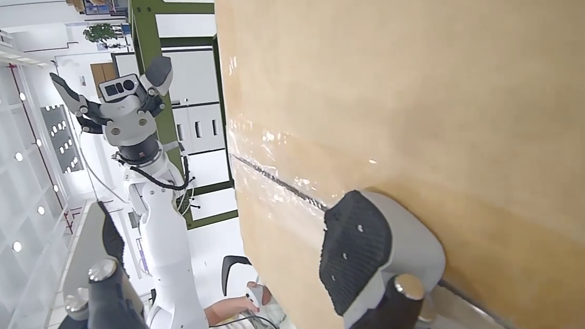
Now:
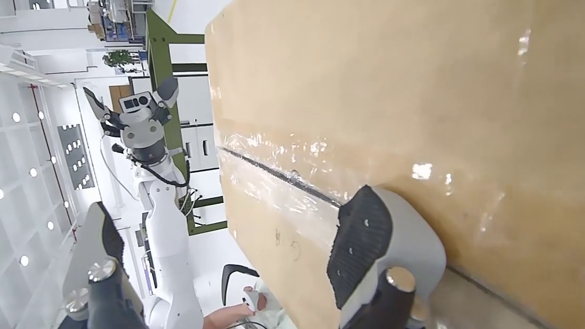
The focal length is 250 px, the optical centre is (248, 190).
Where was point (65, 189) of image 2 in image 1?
[53, 172]
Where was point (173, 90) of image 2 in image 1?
[166, 74]
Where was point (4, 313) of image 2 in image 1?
[1, 299]
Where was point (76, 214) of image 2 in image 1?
[67, 197]
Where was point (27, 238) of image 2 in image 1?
[18, 224]
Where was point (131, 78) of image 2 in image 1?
[114, 55]
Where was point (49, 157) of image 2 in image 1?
[34, 140]
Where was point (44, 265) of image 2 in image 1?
[38, 250]
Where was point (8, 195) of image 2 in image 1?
out of view
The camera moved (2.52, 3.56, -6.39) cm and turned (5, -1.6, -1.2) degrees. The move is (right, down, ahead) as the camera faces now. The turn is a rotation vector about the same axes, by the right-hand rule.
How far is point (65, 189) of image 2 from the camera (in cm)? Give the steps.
Match in image 1: (53, 172)
Lens distortion: too large to triangulate
Depth ≈ 647.8 cm
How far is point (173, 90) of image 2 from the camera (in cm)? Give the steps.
Match in image 1: (166, 74)
Lens distortion: small
With the camera's turn undone = (166, 74) rotated by (-5, 1.6, 1.2) degrees = (179, 99)
Disparity in y = 99 - 90 = 9 px, too small to triangulate
Depth ≈ 39.6 cm
